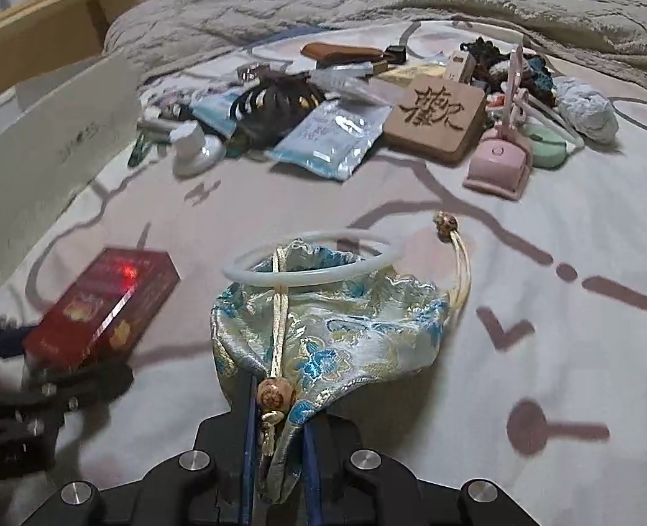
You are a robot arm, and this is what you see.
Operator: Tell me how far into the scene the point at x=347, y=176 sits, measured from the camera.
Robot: 26.3 cm
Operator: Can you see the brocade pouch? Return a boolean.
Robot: True
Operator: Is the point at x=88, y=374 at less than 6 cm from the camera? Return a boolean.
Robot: False
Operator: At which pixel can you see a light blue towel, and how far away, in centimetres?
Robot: There isn't a light blue towel in this view.
